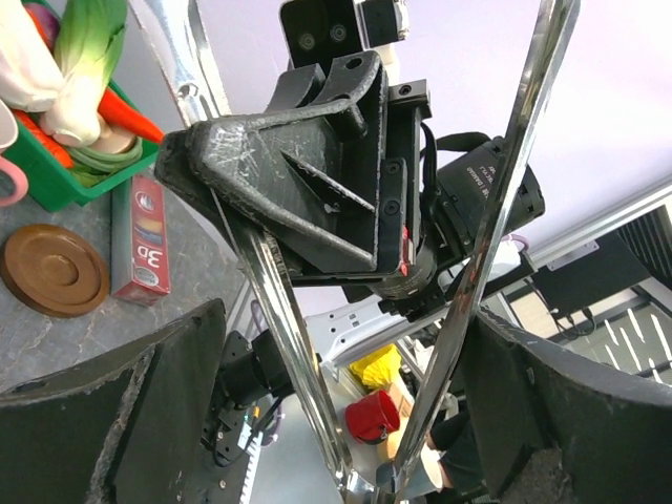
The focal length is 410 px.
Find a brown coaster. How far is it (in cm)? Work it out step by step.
Pixel: (53, 268)
Opposite edges: (14, 231), (92, 310)
Apparent size = √((92 − 14)² + (310 − 231)²) = 111 px
Real size ≈ 10.8 cm
Distance from the camera = focal length × real size / apparent size = 410 × 10.8 / 111 = 39.9 cm
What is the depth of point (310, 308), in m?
0.898
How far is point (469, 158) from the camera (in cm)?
24.1
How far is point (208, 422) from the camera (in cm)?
50.4
